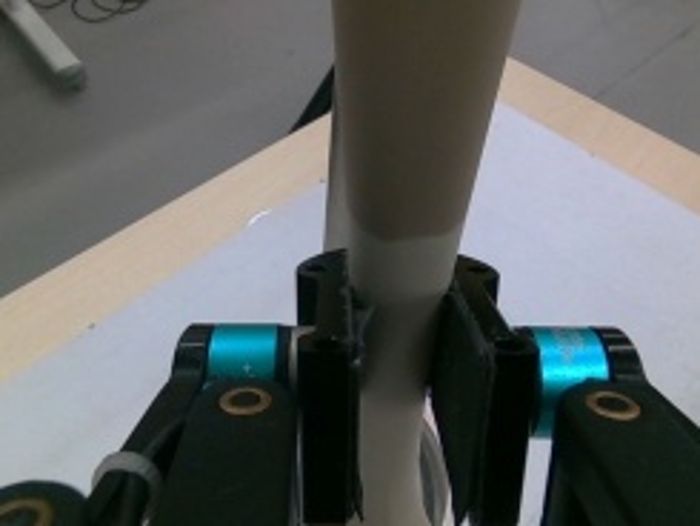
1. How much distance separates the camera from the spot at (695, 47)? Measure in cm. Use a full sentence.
The spot at (695, 47) sits 195.5 cm from the camera.
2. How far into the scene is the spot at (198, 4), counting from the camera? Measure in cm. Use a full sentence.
In camera coordinates, the spot at (198, 4) has a depth of 189.6 cm.
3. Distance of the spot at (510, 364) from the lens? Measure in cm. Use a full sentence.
The camera's distance to the spot at (510, 364) comes out to 7.8 cm.
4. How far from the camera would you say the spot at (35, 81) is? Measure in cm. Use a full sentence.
The camera sees the spot at (35, 81) at a depth of 160.0 cm.
